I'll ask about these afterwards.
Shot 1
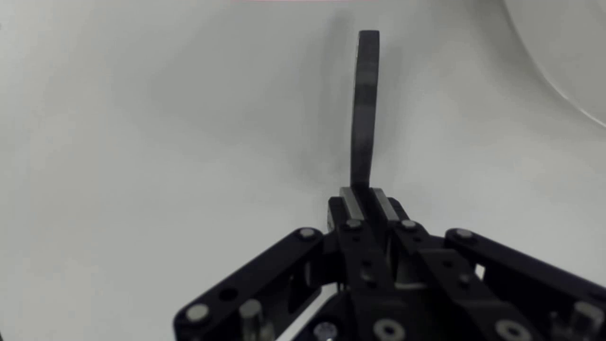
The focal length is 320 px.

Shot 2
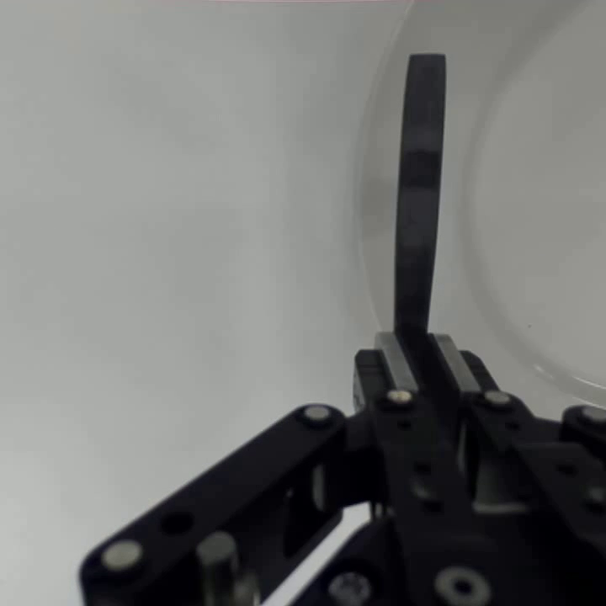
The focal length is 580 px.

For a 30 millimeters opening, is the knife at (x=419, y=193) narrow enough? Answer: Yes.
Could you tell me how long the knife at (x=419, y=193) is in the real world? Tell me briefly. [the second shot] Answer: Somewhere around 79 millimeters.
